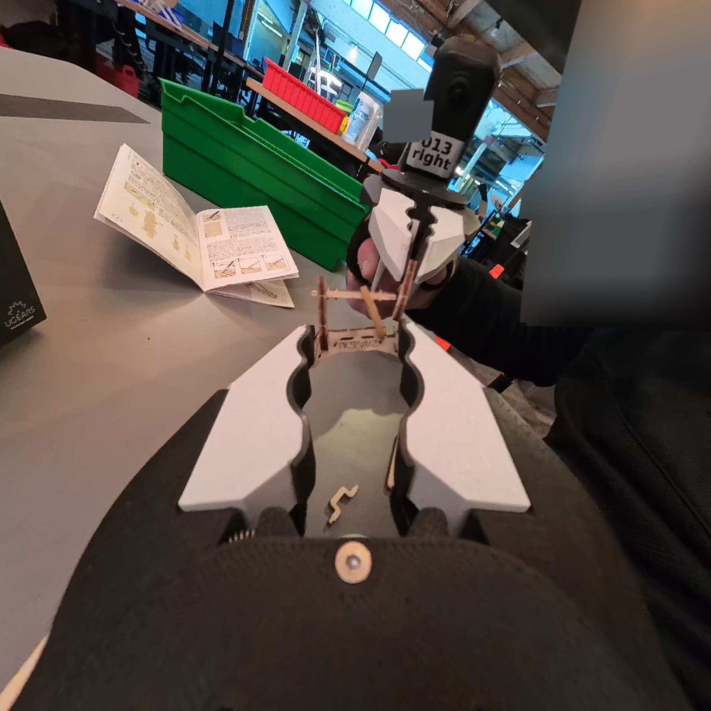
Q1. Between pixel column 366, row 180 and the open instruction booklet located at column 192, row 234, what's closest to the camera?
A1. Pixel column 366, row 180

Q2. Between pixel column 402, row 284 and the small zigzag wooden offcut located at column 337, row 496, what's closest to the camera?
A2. Pixel column 402, row 284

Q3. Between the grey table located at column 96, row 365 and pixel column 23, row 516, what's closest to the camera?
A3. Pixel column 23, row 516

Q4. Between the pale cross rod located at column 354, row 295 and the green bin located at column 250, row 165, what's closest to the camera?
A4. The pale cross rod

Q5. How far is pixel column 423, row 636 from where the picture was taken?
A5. About 4.1 cm

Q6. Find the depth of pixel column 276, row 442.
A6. About 7.5 cm

